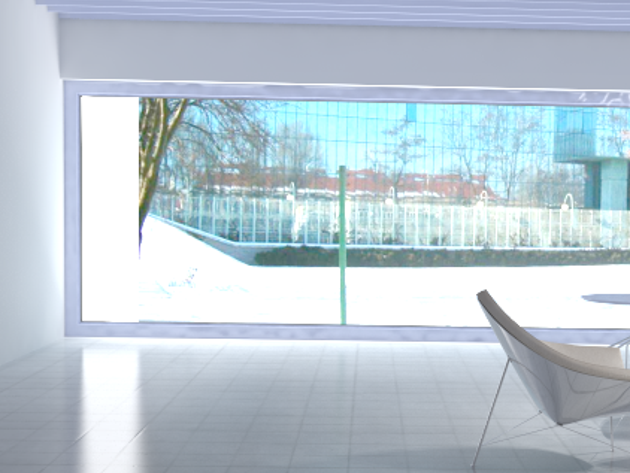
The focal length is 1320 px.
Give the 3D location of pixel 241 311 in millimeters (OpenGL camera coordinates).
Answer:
(-671, -686, -12181)

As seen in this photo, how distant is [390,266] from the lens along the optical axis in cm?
1212

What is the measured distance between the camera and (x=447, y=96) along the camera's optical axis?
10.4 m

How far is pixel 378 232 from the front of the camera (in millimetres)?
12111

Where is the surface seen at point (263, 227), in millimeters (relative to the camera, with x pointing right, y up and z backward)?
(-463, 77, -12155)

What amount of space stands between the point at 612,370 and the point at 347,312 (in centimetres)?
706

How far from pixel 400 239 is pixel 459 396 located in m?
4.62

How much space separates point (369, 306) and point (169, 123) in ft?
8.05

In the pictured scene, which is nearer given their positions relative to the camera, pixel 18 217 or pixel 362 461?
pixel 362 461

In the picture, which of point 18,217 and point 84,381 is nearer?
point 84,381

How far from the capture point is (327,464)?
5.60 m

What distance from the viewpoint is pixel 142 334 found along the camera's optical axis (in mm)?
10573

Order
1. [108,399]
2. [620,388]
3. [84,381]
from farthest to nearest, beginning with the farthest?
[84,381] > [108,399] > [620,388]

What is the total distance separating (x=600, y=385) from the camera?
517 centimetres

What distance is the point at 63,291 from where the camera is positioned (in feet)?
34.6

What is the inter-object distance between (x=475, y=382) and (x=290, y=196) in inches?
172

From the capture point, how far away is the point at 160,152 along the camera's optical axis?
1217 centimetres

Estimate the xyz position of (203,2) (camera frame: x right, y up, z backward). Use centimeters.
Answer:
(-78, 166, -961)

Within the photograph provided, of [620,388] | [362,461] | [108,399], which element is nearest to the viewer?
[620,388]

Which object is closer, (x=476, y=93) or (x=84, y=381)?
(x=84, y=381)

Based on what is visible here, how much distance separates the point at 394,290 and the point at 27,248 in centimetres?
384

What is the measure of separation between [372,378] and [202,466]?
2.87m

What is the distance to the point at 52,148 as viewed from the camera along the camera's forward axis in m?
10.2
